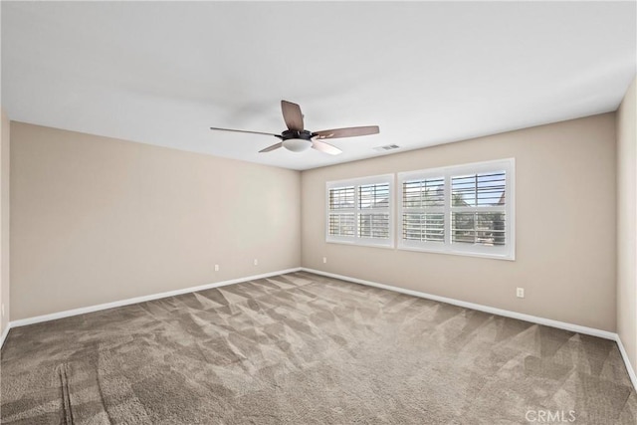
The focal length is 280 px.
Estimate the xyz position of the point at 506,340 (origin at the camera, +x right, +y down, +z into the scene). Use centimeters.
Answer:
(204, 139, 304)

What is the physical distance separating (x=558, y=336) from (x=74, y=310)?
6063 mm

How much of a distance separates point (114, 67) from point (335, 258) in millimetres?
4869

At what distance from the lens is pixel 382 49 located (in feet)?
6.42

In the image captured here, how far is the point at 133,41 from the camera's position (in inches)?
73.0

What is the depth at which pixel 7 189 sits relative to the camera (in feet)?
10.8

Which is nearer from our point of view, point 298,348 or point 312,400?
point 312,400

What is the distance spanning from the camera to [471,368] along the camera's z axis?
8.18 feet

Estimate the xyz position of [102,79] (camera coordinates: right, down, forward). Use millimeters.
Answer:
(-1839, -1133, 2377)

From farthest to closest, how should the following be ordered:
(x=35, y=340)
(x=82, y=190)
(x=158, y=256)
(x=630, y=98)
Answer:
(x=158, y=256) → (x=82, y=190) → (x=35, y=340) → (x=630, y=98)

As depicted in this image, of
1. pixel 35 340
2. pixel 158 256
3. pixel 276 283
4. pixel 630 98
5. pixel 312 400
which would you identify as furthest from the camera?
pixel 276 283

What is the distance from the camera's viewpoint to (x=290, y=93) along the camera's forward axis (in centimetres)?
261

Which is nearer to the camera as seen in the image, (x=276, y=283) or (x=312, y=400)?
(x=312, y=400)

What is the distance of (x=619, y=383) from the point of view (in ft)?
7.43

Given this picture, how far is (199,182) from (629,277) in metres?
5.71

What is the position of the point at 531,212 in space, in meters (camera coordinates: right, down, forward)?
(2.73, 0.00, 3.58)

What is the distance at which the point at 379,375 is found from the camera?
7.88 ft

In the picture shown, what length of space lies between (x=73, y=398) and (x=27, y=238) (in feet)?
8.40

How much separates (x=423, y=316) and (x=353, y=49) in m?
3.36

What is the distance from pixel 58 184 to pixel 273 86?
11.2 feet

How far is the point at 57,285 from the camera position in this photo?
3717 millimetres

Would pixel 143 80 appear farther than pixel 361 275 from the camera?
No

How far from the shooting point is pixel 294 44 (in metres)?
1.89
